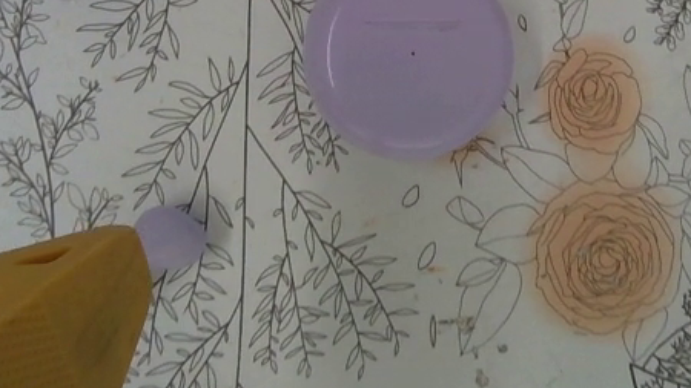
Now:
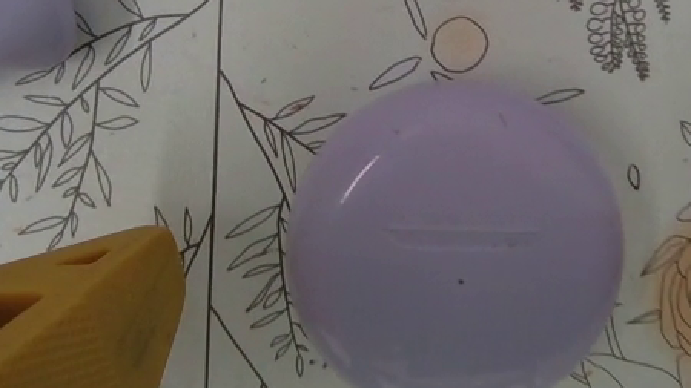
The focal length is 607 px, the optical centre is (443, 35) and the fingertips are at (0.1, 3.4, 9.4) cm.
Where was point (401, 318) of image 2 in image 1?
[378, 84]
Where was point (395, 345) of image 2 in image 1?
[373, 97]
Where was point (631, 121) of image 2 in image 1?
out of view
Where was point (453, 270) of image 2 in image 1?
[408, 46]
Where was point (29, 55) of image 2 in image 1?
out of view
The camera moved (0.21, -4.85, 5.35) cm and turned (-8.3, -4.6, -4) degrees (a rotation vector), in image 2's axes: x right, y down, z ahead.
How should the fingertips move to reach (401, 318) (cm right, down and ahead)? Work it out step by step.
Same point in image 1: (378, 84)
Lens distortion: small
With the camera's turn undone = (378, 84) rotated by (8.3, 4.6, 4) degrees = (427, -7)
Shift in y = -7 - 318 = -325 px
Pixels from centre = -7 - 35 = -42 px
Depth = (focal length * move down - pixels from centre * move ahead) / shift = (607 * (-4.85) - (-42) * 5.35) / (-325) = (-2943.95 - (-224.7)) / (-325) = -2719.25 / (-325) = 8.4 cm
Right of the camera = (x - centre x) * depth / focal length = (401 - 443) * 8.4 / 607 = -0.6 cm
Down from the camera = (y - centre y) * depth / focal length = (318 - 35) * 8.4 / 607 = 3.9 cm
From the fingertips = (right, down, depth) - fingertips = (-0.6, 3.9, 8.4) - (0.1, 3.4, 9.4) = (-0.7, 0.5, -1.0) cm
Between the fingers? yes
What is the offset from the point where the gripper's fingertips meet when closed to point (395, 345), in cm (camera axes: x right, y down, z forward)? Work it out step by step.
Same point in image 1: (373, 97)
Lens distortion: small
With the camera's turn undone = (373, 97) rotated by (8.3, 4.6, 4) degrees = (421, 5)
Shift in y = 5 - 345 = -340 px
Pixels from centre = 5 - 35 = -30 px
Depth = (focal length * move down - pixels from centre * move ahead) / shift = (607 * (-4.85) - (-30) * 5.35) / (-340) = (-2943.95 - (-160.5)) / (-340) = -2783.45 / (-340) = 8.2 cm
Right of the camera = (x - centre x) * depth / focal length = (395 - 443) * 8.2 / 607 = -0.6 cm
Down from the camera = (y - centre y) * depth / focal length = (345 - 35) * 8.2 / 607 = 4.2 cm
From the fingertips = (right, down, depth) - fingertips = (-0.6, 4.2, 8.2) - (0.1, 3.4, 9.4) = (-0.7, 0.8, -1.2) cm
Between the fingers? yes
